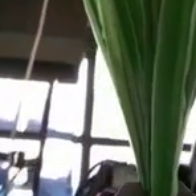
[request] Say whether the stems @ x=162, y=74 is located less than 0.057 m from the camera that shot this.
A. No B. Yes
[reply] A
[request] how far is the point at x=17, y=115 from the point at x=144, y=105 in real life
A. 0.72 m B. 3.12 m C. 1.49 m
[reply] B
[request] Depth estimate for the point at x=187, y=52, please.
A. 0.09 m B. 0.15 m C. 0.42 m D. 0.25 m
[reply] A
[request] Tell which is farther away: the point at x=175, y=94 or the point at x=9, y=49.
A. the point at x=175, y=94 B. the point at x=9, y=49
[reply] B
[request] Let me check the distance from the point at x=175, y=94 to the point at x=0, y=30.
A. 3.31 m B. 1.80 m
[reply] A
[request] the point at x=17, y=115 vs the point at x=144, y=105, which is further away
A. the point at x=17, y=115 B. the point at x=144, y=105
[reply] A
[request] Estimate how far from the lens the point at x=0, y=30 is.
A. 3.28 m B. 6.34 m C. 12.28 m D. 1.69 m
[reply] A
